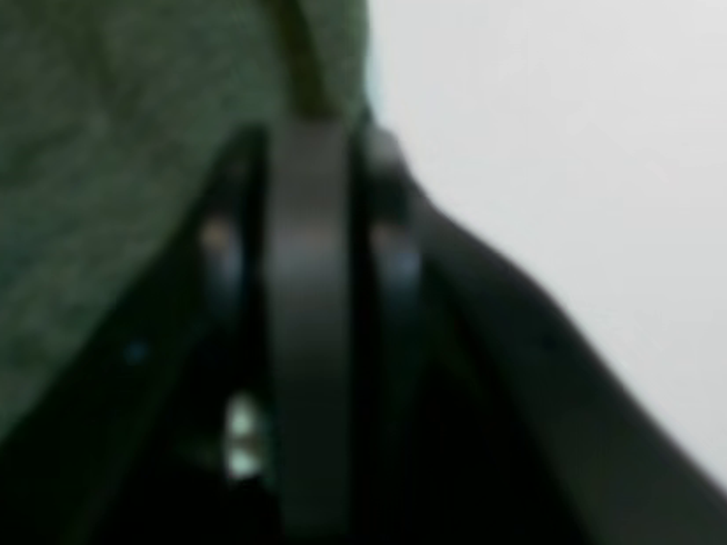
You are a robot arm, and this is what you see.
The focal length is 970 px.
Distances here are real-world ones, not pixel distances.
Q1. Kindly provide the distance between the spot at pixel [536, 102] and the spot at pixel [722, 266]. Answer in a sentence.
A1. The real-world distance between the spot at pixel [536, 102] and the spot at pixel [722, 266] is approximately 26 millimeters.

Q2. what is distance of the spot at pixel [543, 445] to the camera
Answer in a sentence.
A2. The camera sees the spot at pixel [543, 445] at a depth of 70 millimeters.

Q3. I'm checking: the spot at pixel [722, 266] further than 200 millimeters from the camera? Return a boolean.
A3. false

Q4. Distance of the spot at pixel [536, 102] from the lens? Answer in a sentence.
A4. The z-distance from the camera to the spot at pixel [536, 102] is 106 millimeters.

